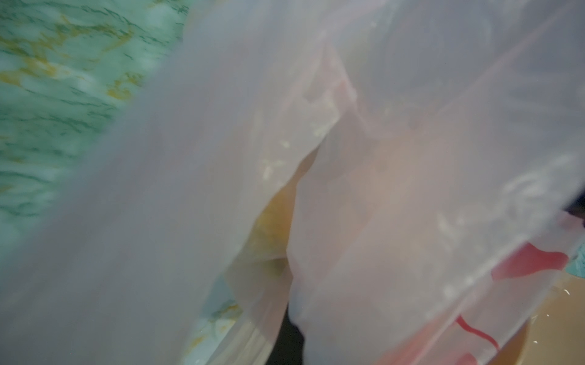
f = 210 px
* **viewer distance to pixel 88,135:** 10.7 cm
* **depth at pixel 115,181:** 10.9 cm
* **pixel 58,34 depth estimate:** 10.5 cm
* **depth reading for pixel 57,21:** 10.5 cm
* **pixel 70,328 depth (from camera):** 10.1 cm
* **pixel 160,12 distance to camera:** 12.3 cm
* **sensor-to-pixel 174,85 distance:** 12.1 cm
